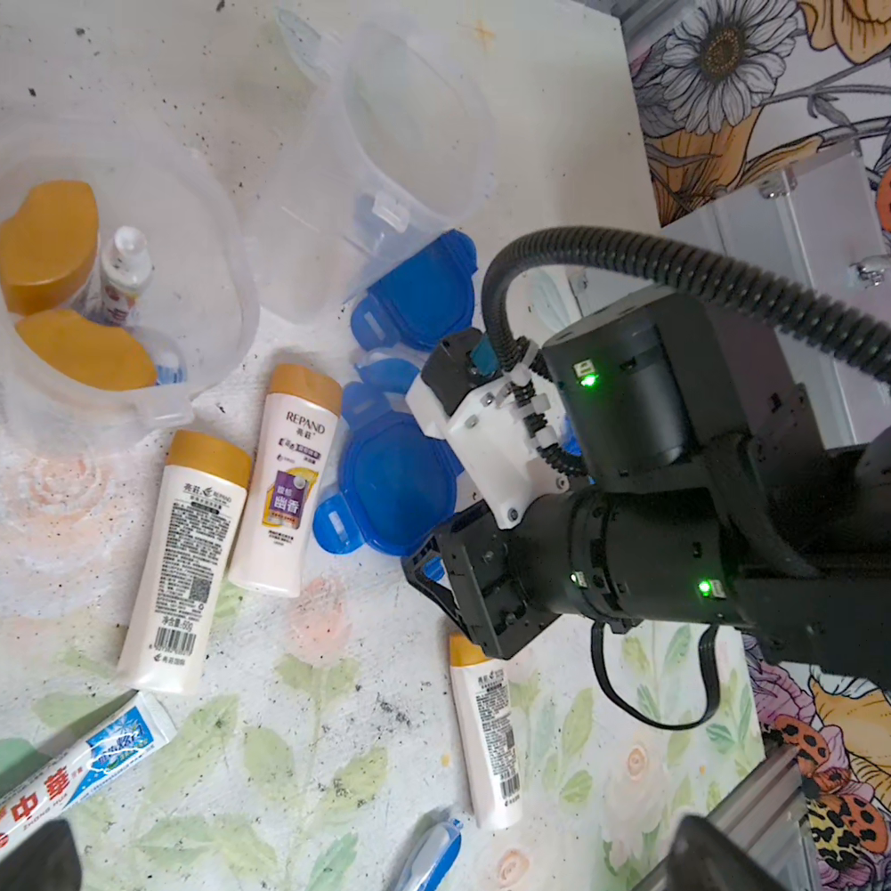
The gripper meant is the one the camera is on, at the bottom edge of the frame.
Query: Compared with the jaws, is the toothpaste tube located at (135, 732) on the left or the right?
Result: Aligning the TCP with the toothpaste tube located at (135, 732) requires a shift to the left.
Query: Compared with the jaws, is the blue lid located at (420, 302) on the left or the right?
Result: Aligning the TCP with the blue lid located at (420, 302) requires a shift to the right.
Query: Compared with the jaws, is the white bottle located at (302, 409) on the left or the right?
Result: Aligning the TCP with the white bottle located at (302, 409) requires a shift to the left.
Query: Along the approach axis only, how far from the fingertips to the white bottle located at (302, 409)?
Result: Measured along the approach axis, the fingertips are short of the white bottle located at (302, 409) by 26.0 centimetres.
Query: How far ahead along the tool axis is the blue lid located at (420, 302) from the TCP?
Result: The forward distance from the fingertips along the tool axis to the blue lid located at (420, 302) is 36.2 centimetres.
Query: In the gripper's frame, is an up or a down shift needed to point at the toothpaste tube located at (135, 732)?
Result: For pointing at the toothpaste tube located at (135, 732), the required vertical shift in gripper coordinates is down.
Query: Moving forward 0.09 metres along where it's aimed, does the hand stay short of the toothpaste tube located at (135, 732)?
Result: yes
